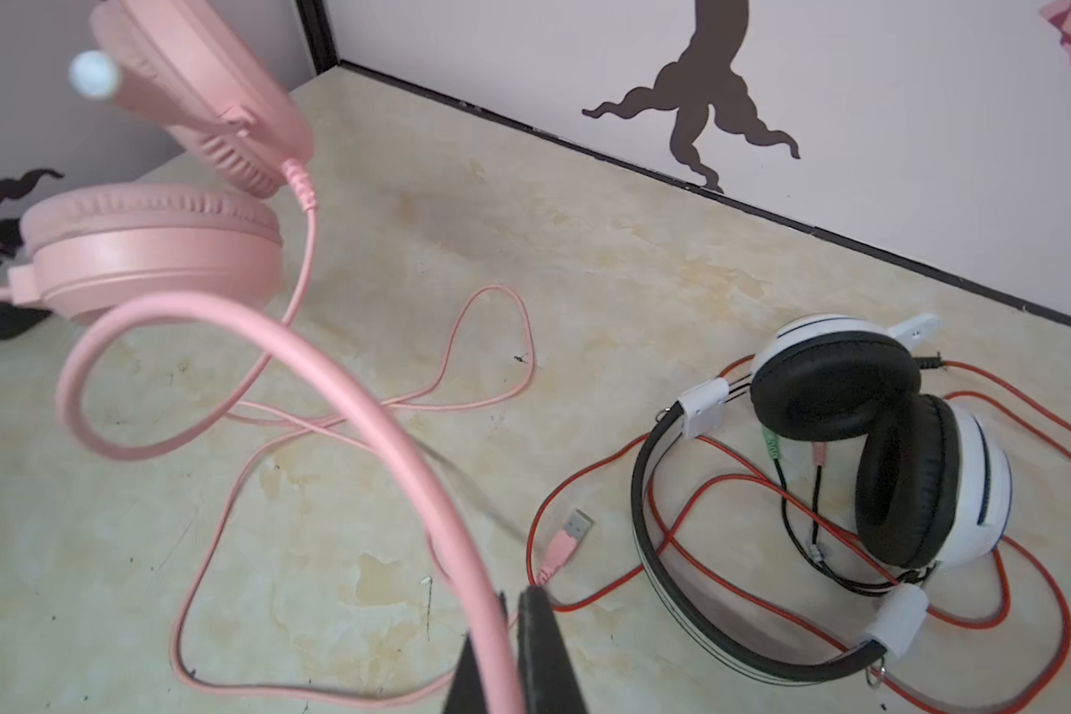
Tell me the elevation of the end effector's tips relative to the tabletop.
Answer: 257 mm
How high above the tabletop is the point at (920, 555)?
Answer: 57 mm
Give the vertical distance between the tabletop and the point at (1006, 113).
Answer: 123 mm
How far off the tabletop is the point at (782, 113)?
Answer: 79 mm
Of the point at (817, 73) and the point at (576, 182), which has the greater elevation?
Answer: the point at (817, 73)
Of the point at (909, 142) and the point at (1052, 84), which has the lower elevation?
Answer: the point at (909, 142)
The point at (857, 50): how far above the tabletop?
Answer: 146 mm
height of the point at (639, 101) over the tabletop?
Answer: 51 mm
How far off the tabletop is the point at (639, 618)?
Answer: 0 mm
